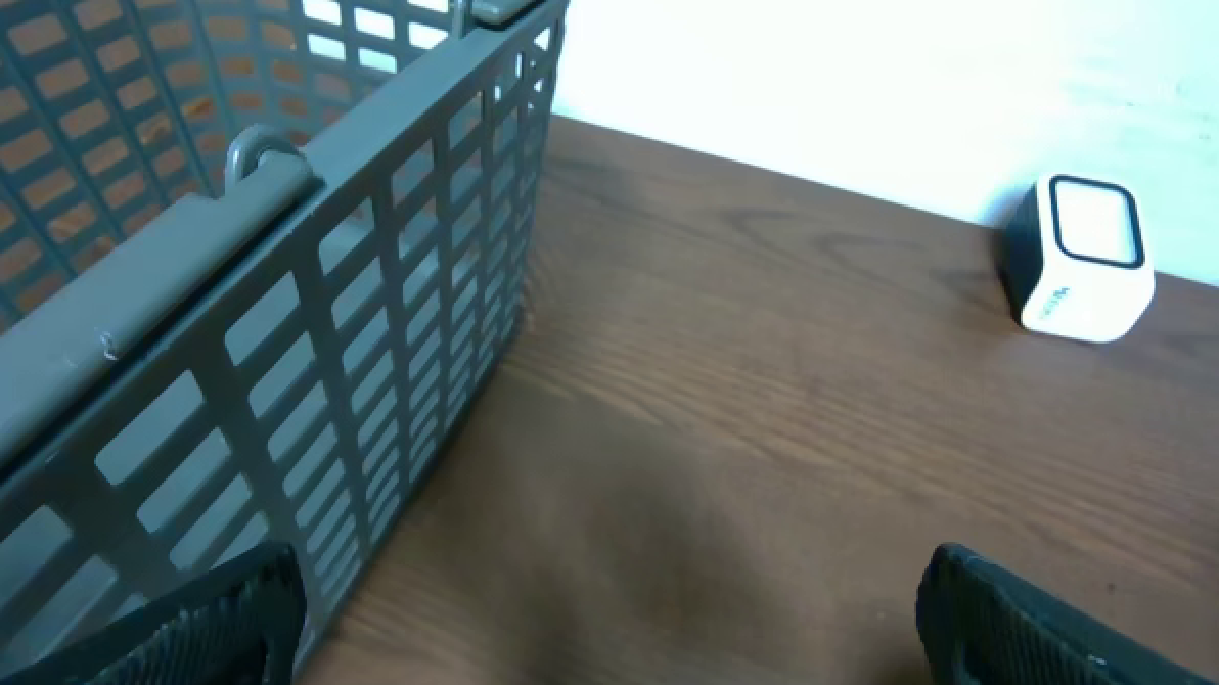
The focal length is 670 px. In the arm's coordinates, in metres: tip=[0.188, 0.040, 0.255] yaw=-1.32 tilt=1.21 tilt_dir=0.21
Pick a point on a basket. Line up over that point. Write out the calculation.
Basket: at (207, 405)
Where the gripper would land: below the picture
Error right in the picture: about -0.087 m
Error up in the picture: about 0.052 m
Picture right, in the arm's axes = (cos(yaw), sin(yaw)) = (cos(-1.32), sin(-1.32)) = (0.248, -0.969)
Picture up, in the arm's axes = (-sin(yaw), cos(yaw)) = (0.969, 0.248)
Move = error right * picture right + error up * picture up = -0.087 * (0.248, -0.969) + 0.052 * (0.969, 0.248) = (0.029, 0.097) m
New position = tip + move = (0.188, 0.040) + (0.029, 0.097) = (0.217, 0.137) m
Distance to move = sqrt(0.029^2 + 0.097^2) = 0.101 m
Lined up before the move (within 0.02 m)? 0.101 >= 0.02, so no
